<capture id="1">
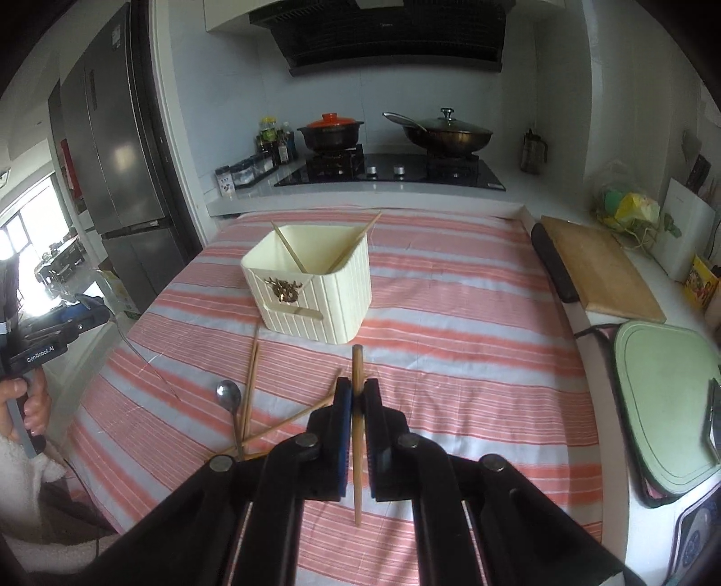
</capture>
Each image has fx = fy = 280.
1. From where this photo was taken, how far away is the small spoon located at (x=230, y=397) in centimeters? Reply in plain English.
The small spoon located at (x=230, y=397) has a depth from the camera of 34.3 cm.
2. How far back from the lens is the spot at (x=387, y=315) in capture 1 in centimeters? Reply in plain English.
The range from the camera to the spot at (x=387, y=315) in capture 1 is 43.5 cm.
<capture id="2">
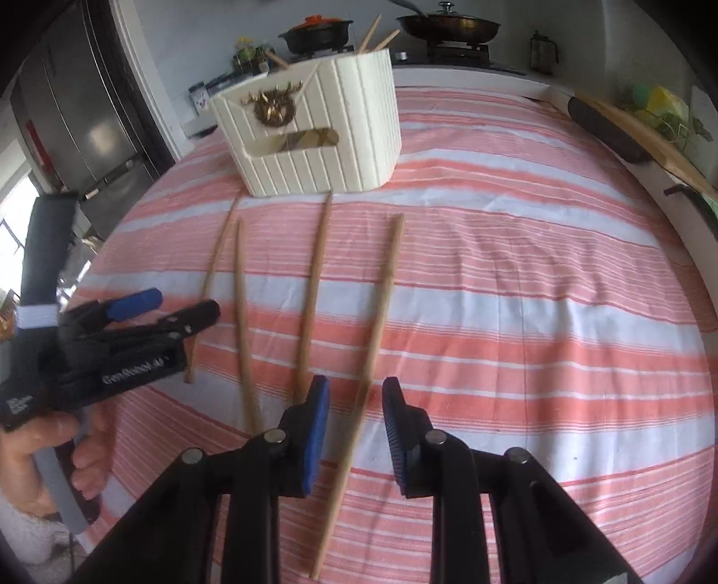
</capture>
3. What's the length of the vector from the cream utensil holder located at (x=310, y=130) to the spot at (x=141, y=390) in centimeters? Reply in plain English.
Going straight from the cream utensil holder located at (x=310, y=130) to the spot at (x=141, y=390) covers 24.8 cm.
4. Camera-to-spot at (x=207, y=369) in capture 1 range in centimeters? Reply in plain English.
The scene depth at the spot at (x=207, y=369) in capture 1 is 39.1 cm.
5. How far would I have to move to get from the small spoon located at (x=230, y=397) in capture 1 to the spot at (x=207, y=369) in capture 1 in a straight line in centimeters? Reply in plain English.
The actual distance between the small spoon located at (x=230, y=397) in capture 1 and the spot at (x=207, y=369) in capture 1 is close to 8.4 cm.
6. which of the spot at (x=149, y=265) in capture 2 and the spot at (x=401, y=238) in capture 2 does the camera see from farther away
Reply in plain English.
Checking the spot at (x=149, y=265) in capture 2 against the spot at (x=401, y=238) in capture 2, the farther from the camera turns out to be the spot at (x=149, y=265) in capture 2.
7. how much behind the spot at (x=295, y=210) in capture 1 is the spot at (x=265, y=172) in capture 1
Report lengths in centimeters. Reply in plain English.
The spot at (x=265, y=172) in capture 1 is farther from the camera than the spot at (x=295, y=210) in capture 1 by 22.0 cm.
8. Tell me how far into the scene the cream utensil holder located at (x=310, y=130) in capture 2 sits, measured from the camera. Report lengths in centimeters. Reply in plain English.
Along the camera's viewing axis, the cream utensil holder located at (x=310, y=130) in capture 2 is 19.2 cm out.
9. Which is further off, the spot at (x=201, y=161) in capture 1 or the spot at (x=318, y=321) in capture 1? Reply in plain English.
Between the spot at (x=201, y=161) in capture 1 and the spot at (x=318, y=321) in capture 1, the greater distance from the camera belongs to the spot at (x=201, y=161) in capture 1.
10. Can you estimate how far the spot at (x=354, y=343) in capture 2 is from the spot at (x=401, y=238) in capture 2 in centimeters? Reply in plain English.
A string stretched from the spot at (x=401, y=238) in capture 2 to the spot at (x=354, y=343) in capture 2 would measure 8.7 cm.
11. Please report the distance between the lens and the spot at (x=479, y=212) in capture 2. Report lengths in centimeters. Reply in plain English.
The spot at (x=479, y=212) in capture 2 is at a depth of 19.6 cm.
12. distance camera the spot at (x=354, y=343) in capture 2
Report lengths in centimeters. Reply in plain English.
From the look of it, the spot at (x=354, y=343) in capture 2 is 15.4 cm from the camera.
